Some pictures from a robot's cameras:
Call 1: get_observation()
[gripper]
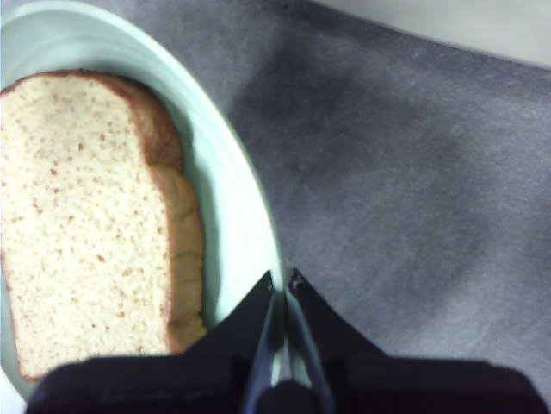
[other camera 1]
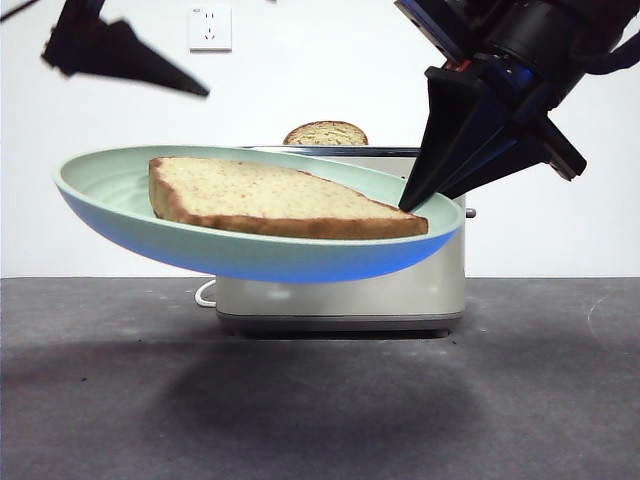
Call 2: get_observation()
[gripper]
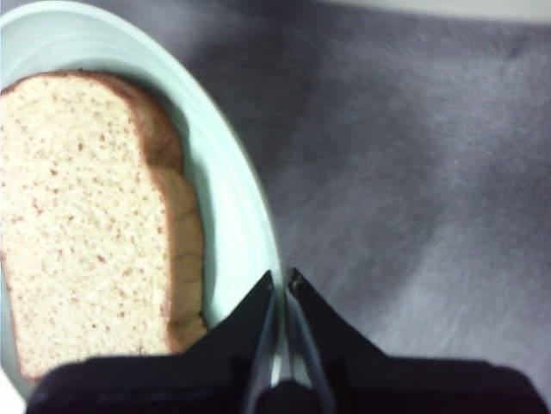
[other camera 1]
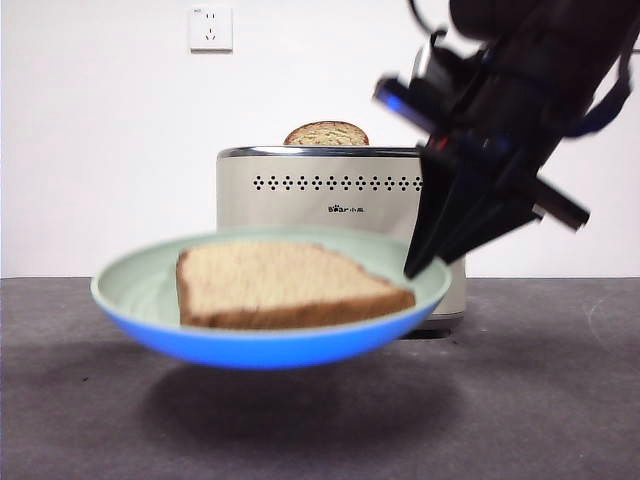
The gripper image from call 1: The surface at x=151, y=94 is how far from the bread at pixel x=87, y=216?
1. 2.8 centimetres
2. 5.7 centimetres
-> 2
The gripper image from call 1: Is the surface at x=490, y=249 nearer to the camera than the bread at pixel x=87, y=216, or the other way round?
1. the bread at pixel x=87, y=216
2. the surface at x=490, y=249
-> 1
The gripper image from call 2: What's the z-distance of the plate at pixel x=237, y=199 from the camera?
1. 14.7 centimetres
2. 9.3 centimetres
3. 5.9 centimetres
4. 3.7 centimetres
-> 1
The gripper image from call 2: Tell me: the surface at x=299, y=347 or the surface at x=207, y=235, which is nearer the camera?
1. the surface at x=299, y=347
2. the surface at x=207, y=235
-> 1
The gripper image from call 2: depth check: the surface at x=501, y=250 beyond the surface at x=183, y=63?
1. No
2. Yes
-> 1
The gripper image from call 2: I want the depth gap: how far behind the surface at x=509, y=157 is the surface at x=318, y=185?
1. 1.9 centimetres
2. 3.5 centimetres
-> 2
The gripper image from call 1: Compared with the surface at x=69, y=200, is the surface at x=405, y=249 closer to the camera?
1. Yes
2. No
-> 2
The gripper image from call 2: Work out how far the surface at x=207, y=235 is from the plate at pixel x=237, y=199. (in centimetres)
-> 2.3 centimetres.
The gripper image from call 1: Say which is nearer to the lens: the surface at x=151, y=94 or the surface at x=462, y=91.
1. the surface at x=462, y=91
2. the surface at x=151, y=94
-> 2
